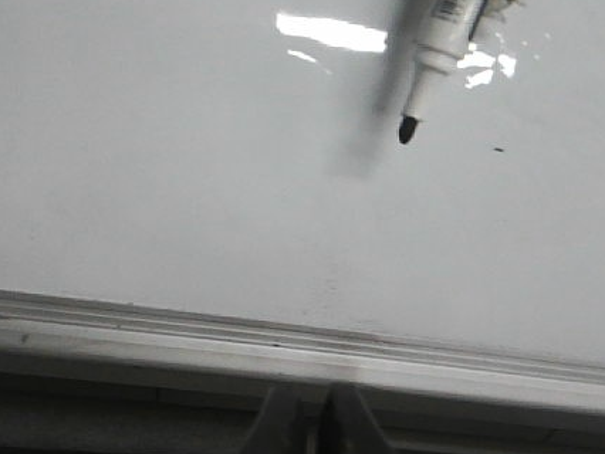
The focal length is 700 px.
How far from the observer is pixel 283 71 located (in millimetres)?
209

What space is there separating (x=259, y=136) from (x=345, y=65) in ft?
0.11

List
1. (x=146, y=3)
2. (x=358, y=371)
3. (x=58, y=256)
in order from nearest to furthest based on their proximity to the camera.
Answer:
(x=146, y=3)
(x=58, y=256)
(x=358, y=371)

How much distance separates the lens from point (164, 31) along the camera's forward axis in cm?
20.1

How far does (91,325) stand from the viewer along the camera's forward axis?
0.23 metres

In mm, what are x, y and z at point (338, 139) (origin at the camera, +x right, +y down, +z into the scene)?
(11, -27, 218)

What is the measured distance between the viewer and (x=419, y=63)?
0.19 metres

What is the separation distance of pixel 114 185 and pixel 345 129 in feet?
0.24

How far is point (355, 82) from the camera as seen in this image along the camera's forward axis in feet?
0.70

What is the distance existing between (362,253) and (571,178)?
74 millimetres

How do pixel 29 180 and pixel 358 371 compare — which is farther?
pixel 358 371

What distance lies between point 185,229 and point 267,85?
0.170ft

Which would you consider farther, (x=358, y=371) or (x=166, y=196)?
(x=358, y=371)

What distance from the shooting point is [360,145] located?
8.65 inches

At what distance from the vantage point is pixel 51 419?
27.2 cm

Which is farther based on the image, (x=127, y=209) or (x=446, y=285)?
(x=446, y=285)

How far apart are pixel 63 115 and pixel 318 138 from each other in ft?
0.25

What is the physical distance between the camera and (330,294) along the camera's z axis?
235 millimetres

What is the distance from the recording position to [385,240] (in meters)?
0.23

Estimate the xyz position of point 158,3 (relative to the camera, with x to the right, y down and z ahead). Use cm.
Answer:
(-4.0, -6.2, 19.9)

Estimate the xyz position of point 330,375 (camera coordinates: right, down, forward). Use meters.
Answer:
(0.010, 0.051, 0.239)

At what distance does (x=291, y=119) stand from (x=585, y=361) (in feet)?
0.45

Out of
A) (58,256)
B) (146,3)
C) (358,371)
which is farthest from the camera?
(358,371)
